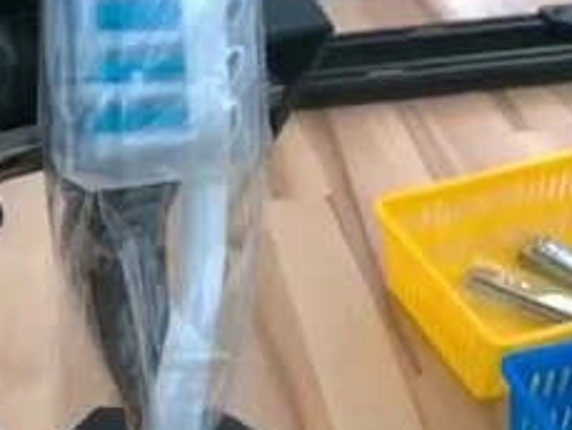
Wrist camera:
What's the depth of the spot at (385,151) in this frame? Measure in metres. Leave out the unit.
0.586
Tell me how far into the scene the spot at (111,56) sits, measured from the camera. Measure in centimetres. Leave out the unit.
9.1
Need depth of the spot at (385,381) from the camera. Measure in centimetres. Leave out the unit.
42.6
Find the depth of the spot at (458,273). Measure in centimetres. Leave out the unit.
48.1
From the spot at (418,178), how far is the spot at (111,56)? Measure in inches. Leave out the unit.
19.0
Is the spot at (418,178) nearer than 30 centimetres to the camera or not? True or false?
false
